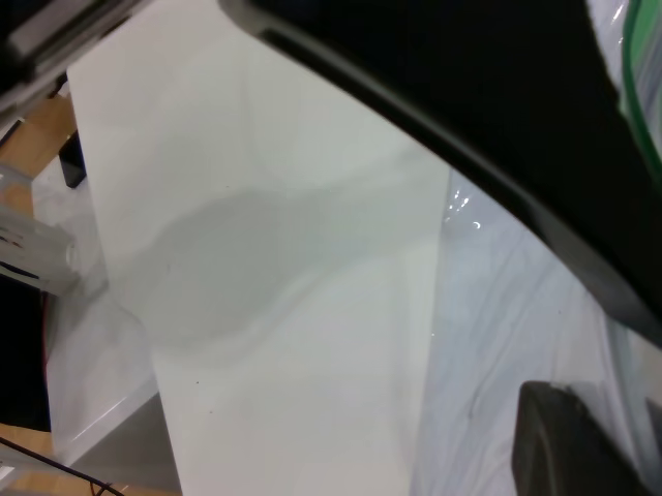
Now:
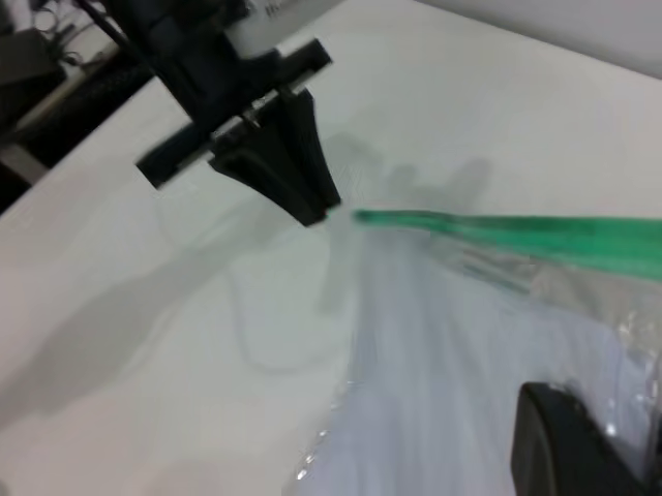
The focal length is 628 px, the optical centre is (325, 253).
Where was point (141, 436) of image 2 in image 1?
[290, 275]
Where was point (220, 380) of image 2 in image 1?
[393, 213]
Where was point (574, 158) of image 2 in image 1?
out of view
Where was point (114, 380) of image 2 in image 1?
[252, 207]
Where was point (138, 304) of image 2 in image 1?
[275, 114]
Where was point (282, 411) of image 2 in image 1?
[489, 258]
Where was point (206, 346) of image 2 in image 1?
[370, 169]
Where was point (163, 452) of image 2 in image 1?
[321, 297]
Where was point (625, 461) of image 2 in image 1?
on the gripper
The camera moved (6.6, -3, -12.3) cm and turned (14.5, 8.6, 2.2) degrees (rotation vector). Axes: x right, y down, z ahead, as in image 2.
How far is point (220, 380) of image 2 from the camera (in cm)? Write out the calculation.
In image 1: (393, 213)
Lens distortion: small
Corrected for the turn = (393, 213) rotated by (-14.5, -8.6, -2.2) degrees = (300, 373)
Parallax in x = 300 - 220 = 80 px
Pixels from centre = 300 - 325 = -25 px
Depth = (focal length × move right - pixels from centre × move ahead) / parallax = (628 × 6.6 - (-25) × (-12.3)) / 80 = (4144.8 - 307.5) / 80 = 3837.3 / 80 = 48.0 cm
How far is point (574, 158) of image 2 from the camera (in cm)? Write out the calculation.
In image 1: out of view, so can't triangulate
Depth by eye ≈ 43.7 cm
